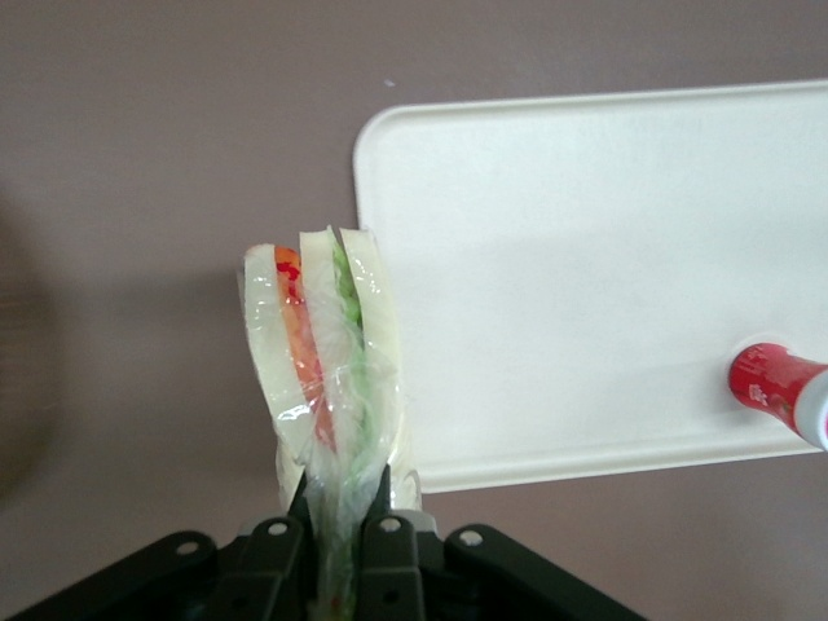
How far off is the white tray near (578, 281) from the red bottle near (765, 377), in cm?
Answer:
14.3cm
